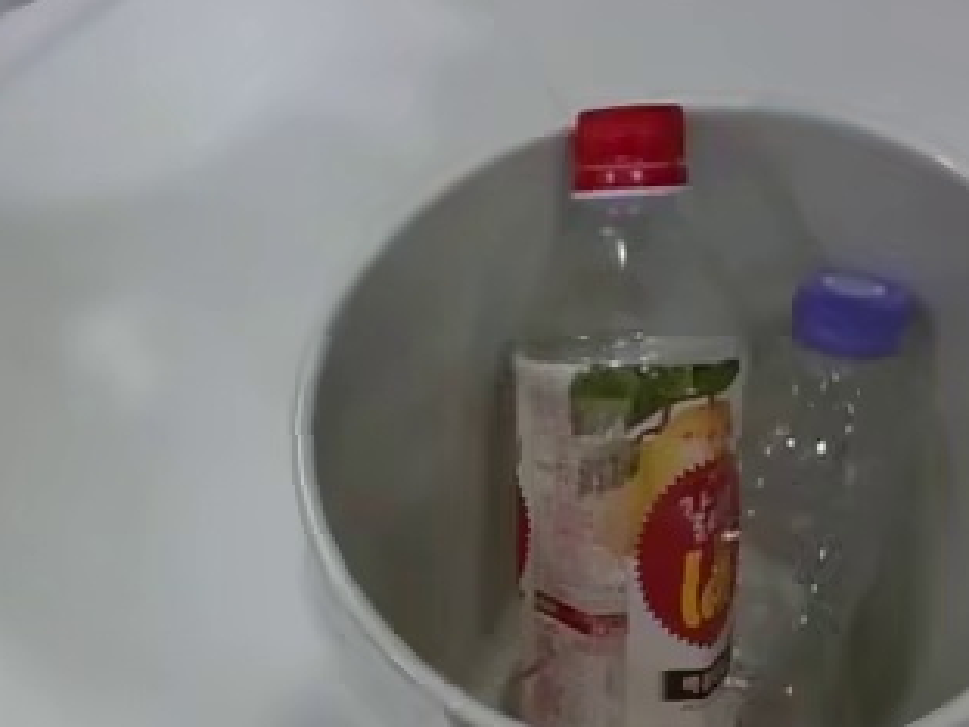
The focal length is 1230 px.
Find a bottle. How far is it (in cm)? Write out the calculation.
Location: (625, 371)
Edges: (516, 431), (736, 433)
Span in pixels = √((736 - 516)² + (433 - 431)²) = 220 px
Real span ≈ 6.2 cm
Depth = focal length × real span / span in pixels = 1230 × 6.2 / 220 = 34.7 cm
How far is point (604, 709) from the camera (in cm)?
35.7
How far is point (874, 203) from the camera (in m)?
0.348
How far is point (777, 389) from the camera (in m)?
0.385
